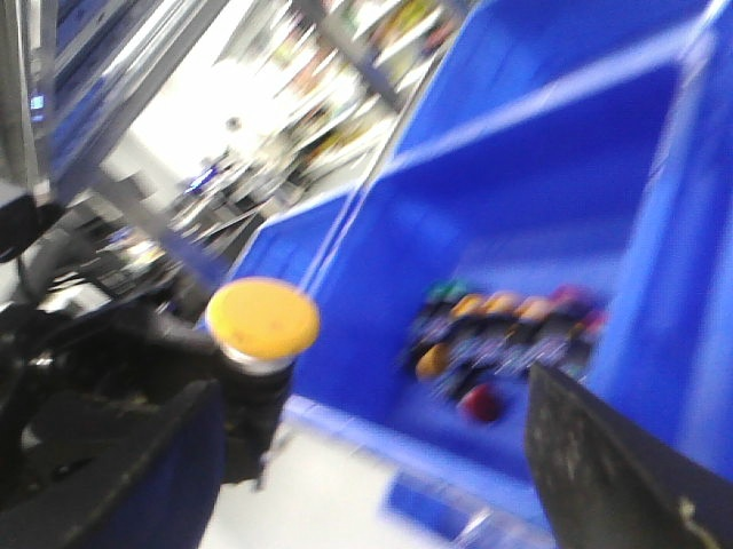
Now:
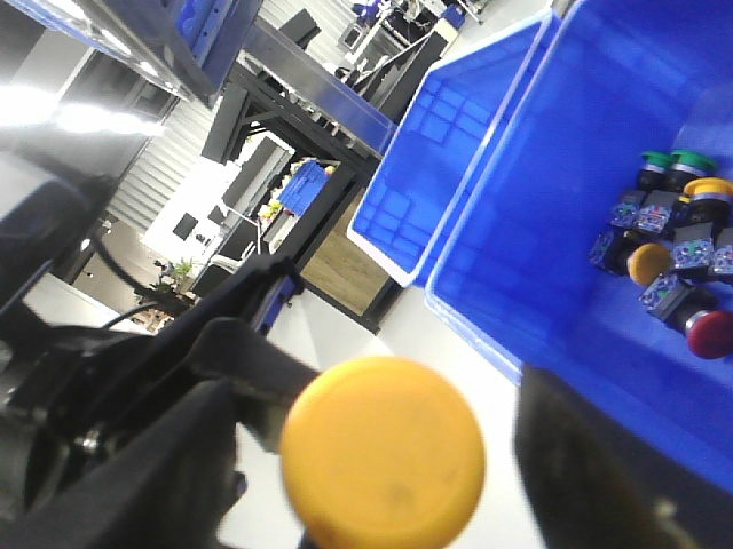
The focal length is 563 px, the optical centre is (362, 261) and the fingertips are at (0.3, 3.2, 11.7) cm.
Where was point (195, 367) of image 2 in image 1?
[119, 323]
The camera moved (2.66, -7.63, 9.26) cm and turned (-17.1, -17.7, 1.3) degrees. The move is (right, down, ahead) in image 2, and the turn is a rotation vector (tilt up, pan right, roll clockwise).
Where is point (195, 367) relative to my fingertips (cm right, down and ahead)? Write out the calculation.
Match in image 1: (119, 323)
Lens distortion: small
Without the rotation = (119, 323) rotated by (17.1, 17.7, -1.3) degrees = (305, 157)
Disparity in y = 157 - 367 = -210 px
Pixels from centre = 157 - 261 = -104 px
Depth = (focal length · move down - pixels from centre · move ahead) / disparity = (563 · (-7.63) - (-104) · 9.26) / (-210) = (-4295.69 - (-963.04)) / (-210) = -3332.65 / (-210) = 15.9 cm
Right of the camera = (x - centre x) · depth / focal length = (195 - 362) · 15.9 / 563 = -4.7 cm
Down from the camera = (y - centre y) · depth / focal length = (367 - 261) · 15.9 / 563 = 3.0 cm
Offset = (right, down, depth) - fingertips = (-4.7, 3.0, 15.9) - (0.3, 3.2, 11.7) = (-5.0, -0.2, 4.2) cm
Between the fingers? no
